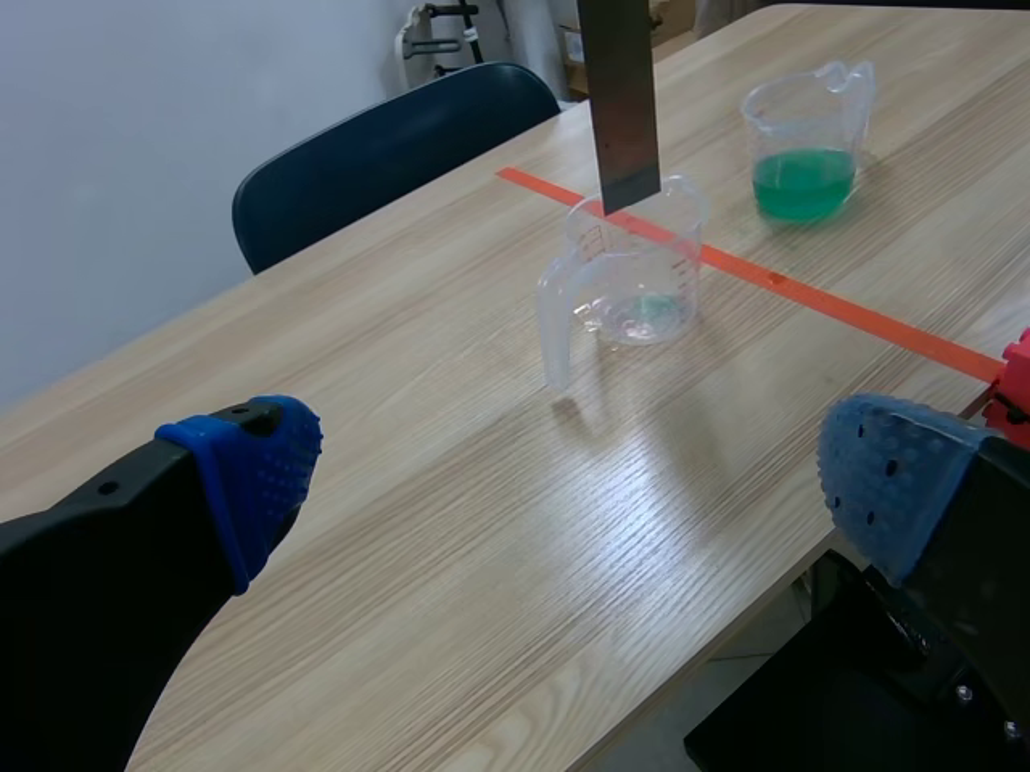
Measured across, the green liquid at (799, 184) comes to 0.07 m.
